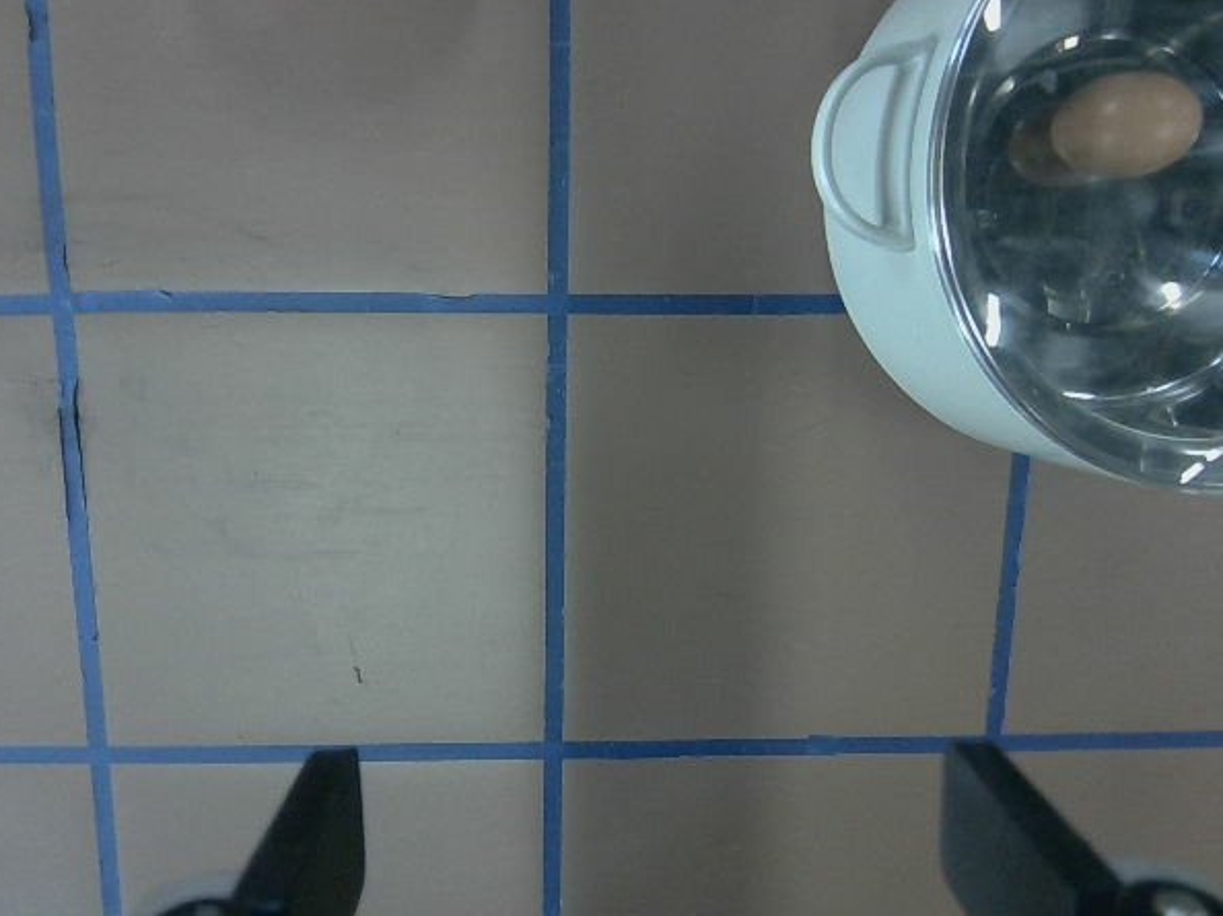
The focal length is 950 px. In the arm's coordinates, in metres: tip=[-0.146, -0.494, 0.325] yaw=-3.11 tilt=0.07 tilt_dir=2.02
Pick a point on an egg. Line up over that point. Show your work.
Egg: at (1125, 124)
Where the gripper would land: (577, 434)
Error right in the picture ≈ 0.220 m
Error up in the picture ≈ 0.137 m
Picture right, in the arm's axes = (cos(yaw), sin(yaw)) = (cos(-3.11), sin(-3.11)) = (-1.000, -0.032)
Picture up, in the arm's axes = (-sin(yaw), cos(yaw)) = (0.032, -1.000)
Move = error right × picture right + error up × picture up = 0.220 × (-1.000, -0.032) + 0.137 × (0.032, -1.000) = (-0.216, -0.144) m
Target = tip + move = (-0.146, -0.494) + (-0.216, -0.144) = (-0.362, -0.638) m
Distance to move = √((-0.216)² + (-0.144)²) = 0.260 m
Lined up to begin with (within 0.02 m)? 0.260 ≥ 0.02, so no
